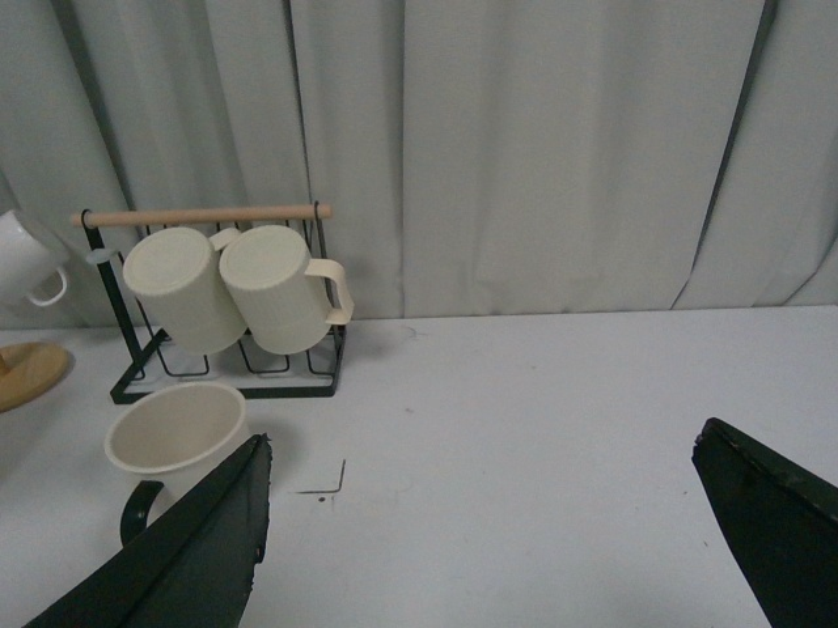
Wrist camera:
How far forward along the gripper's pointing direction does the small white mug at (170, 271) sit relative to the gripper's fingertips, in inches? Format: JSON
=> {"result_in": 12.5}
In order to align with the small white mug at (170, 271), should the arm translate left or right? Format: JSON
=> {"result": "left"}
